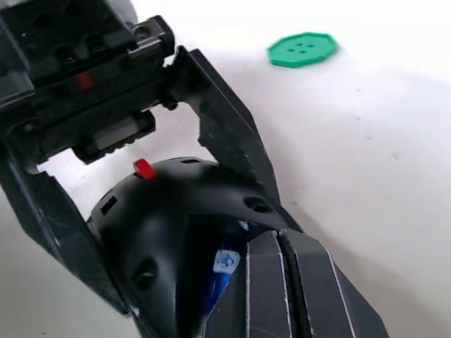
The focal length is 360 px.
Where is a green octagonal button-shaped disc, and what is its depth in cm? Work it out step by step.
Pixel: (293, 51)
Opposite edges: (269, 58), (335, 41)
Size in pixels = √((335 − 269)² + (58 − 41)²) = 68 px
Real size ≈ 4.6 cm
Distance from the camera = focal length × real size ÷ size in pixels = 360 × 4.6 ÷ 68 = 24.4 cm
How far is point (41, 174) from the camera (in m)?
0.116
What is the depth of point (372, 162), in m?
0.159
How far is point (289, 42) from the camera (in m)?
0.253
